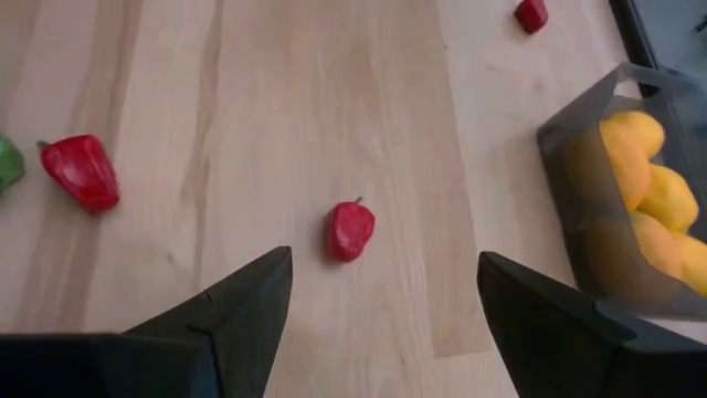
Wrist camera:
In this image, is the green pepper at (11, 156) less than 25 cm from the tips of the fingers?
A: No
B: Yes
B
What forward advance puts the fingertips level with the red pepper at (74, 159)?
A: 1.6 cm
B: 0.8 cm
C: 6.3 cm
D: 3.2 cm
C
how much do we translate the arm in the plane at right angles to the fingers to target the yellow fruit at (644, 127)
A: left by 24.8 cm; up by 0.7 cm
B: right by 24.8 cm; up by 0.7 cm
B
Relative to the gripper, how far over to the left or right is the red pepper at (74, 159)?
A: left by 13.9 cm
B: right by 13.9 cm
A
